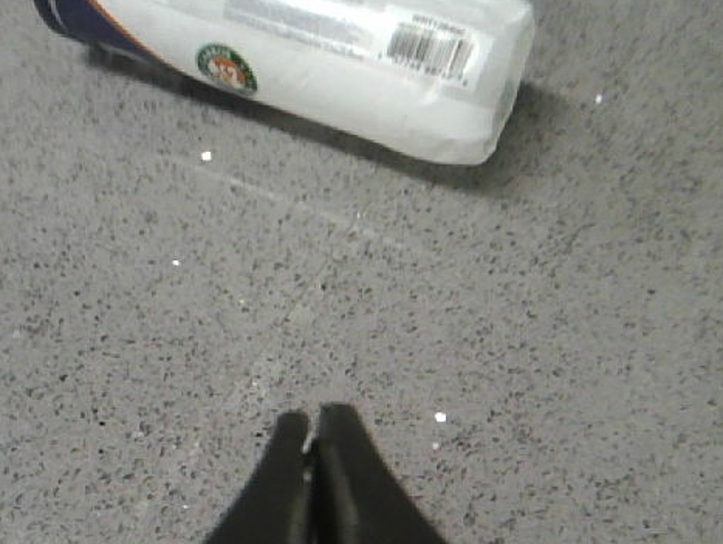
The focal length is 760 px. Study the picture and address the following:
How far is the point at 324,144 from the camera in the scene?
0.352 metres

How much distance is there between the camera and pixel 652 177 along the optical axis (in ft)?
1.132

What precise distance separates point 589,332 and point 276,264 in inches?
5.03

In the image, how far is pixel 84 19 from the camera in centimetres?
33.2

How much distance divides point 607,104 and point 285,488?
0.323 m

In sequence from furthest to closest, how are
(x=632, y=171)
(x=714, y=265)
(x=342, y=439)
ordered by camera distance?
(x=632, y=171)
(x=714, y=265)
(x=342, y=439)

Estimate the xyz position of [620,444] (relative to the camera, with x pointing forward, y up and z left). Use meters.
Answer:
(0.282, -0.061, -0.092)

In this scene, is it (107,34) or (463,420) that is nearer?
(463,420)

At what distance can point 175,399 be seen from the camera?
0.287 meters

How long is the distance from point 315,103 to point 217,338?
105mm

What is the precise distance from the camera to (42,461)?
0.898 ft

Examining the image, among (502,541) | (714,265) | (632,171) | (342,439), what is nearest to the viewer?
(342,439)

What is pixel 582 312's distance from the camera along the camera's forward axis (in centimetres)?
30.9

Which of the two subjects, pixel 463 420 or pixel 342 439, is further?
pixel 463 420

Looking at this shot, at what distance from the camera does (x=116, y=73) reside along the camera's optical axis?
374 mm

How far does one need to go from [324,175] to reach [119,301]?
105 mm

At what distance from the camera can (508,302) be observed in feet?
1.020

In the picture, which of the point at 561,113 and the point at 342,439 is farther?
the point at 561,113

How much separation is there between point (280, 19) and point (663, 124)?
7.22 inches

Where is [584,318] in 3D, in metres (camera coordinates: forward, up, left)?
(0.308, -0.018, -0.087)

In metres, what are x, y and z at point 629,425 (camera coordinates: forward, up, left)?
(0.286, -0.055, -0.097)

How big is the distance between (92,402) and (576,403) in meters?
0.181

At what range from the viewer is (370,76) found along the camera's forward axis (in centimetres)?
29.9
